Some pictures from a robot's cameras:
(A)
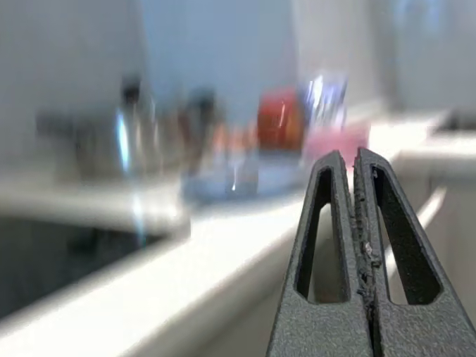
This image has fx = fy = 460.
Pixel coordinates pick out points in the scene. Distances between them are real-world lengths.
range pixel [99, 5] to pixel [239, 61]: 321 millimetres.
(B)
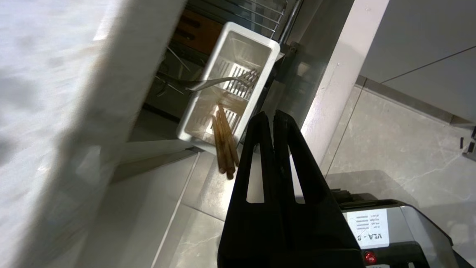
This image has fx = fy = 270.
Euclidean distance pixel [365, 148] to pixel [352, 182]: 127 millimetres.
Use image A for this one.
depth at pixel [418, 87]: 1341 millimetres.
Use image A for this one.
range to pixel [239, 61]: 977 millimetres.
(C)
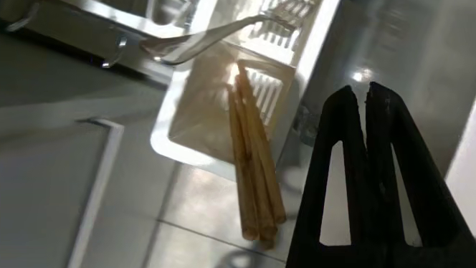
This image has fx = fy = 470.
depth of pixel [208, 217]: 924 millimetres.
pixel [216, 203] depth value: 913 millimetres.
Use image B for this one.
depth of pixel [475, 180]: 896 millimetres.
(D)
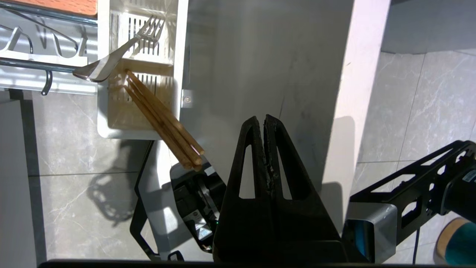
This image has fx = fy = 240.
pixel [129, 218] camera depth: 939 millimetres.
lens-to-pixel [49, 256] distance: 862 millimetres.
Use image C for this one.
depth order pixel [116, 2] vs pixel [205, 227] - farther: Pixel [205, 227].
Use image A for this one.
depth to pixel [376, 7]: 1171 millimetres.
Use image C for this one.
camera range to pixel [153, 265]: 980 millimetres.
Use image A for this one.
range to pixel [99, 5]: 1014 millimetres.
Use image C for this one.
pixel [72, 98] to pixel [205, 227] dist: 549 millimetres.
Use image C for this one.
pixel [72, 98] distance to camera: 435 millimetres.
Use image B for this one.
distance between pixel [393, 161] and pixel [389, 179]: 68 millimetres.
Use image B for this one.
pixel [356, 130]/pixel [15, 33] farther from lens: Pixel [356, 130].
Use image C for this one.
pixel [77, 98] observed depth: 443 millimetres.
